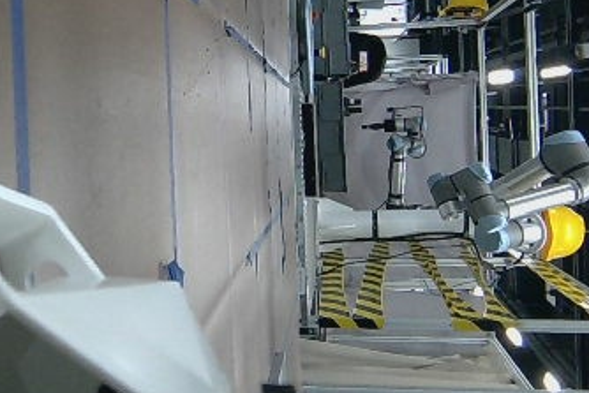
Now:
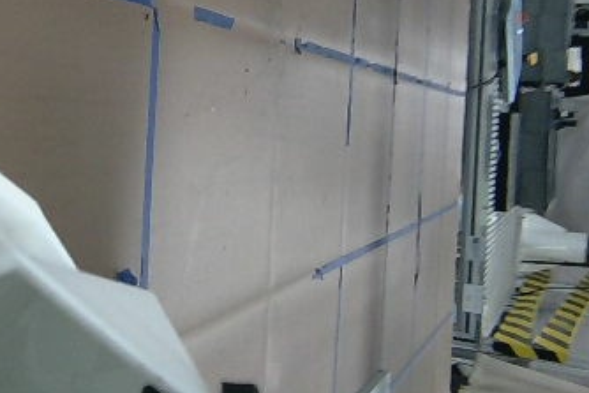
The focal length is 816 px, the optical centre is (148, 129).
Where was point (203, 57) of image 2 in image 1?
[188, 32]
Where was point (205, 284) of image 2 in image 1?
[202, 275]
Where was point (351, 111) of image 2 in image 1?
[250, 97]
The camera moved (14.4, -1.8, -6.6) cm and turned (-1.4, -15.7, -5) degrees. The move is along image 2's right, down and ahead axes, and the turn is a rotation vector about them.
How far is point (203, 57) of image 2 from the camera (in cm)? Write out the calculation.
Match in image 1: (188, 32)
Lens distortion: small
Corrected for the turn = (188, 32) rotated by (1.4, 15.7, 5) degrees = (431, 20)
Shift in x = 431 - 203 = 228 px
Pixels from centre = 431 - 148 = 283 px
Depth = (focal length · move right - pixels from centre · move ahead) / shift = (816 · 14.4 - 283 · (-6.6)) / 228 = (11750.4 - (-1867.8)) / 228 = 13618.2 / 228 = 59.7 cm
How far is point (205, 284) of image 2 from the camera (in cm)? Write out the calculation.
Match in image 1: (202, 275)
Lens distortion: small
Corrected for the turn = (202, 275) rotated by (1.4, 15.7, 5) degrees = (423, 276)
Shift in x = 423 - 205 = 218 px
Pixels from centre = 423 - 148 = 275 px
Depth = (focal length · move right - pixels from centre · move ahead) / shift = (816 · 14.4 - 275 · (-6.6)) / 218 = (11750.4 - (-1815)) / 218 = 13565.4 / 218 = 62.2 cm
